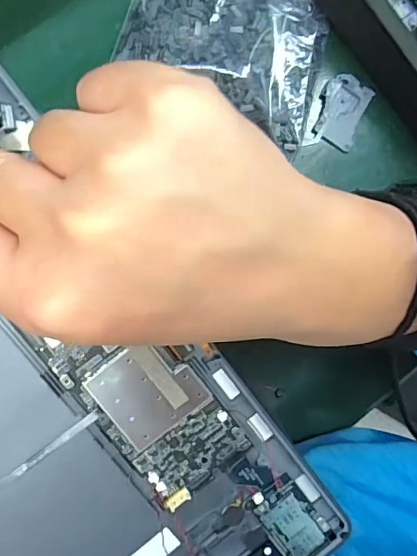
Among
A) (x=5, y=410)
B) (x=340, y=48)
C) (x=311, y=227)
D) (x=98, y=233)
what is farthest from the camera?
(x=340, y=48)

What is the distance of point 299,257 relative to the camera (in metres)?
0.129

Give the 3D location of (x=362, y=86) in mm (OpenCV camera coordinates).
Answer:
(112, -140, 338)

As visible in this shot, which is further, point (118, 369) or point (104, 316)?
point (118, 369)

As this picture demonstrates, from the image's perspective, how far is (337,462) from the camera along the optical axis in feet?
0.893

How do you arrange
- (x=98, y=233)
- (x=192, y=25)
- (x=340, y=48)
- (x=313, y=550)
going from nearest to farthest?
1. (x=98, y=233)
2. (x=313, y=550)
3. (x=192, y=25)
4. (x=340, y=48)

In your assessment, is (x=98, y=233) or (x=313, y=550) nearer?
(x=98, y=233)

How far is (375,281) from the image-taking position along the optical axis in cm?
14.5

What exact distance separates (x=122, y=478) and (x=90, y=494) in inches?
0.62

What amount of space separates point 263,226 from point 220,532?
0.151 metres

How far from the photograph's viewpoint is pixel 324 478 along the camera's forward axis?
264mm

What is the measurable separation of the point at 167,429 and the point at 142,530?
0.046 meters

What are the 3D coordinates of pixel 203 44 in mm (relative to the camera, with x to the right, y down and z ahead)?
(-3, -155, 307)

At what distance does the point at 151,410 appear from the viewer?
194 millimetres

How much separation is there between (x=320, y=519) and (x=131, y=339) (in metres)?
0.147

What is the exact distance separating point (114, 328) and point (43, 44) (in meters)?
0.269

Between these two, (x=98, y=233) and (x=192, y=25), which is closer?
(x=98, y=233)

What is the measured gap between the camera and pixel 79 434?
0.191 m

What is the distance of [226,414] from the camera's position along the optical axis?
19.9 centimetres

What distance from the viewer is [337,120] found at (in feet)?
1.116

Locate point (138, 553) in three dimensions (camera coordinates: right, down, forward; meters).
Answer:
(-0.030, 0.119, 0.202)

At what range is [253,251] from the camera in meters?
0.120

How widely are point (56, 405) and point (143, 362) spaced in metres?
0.039
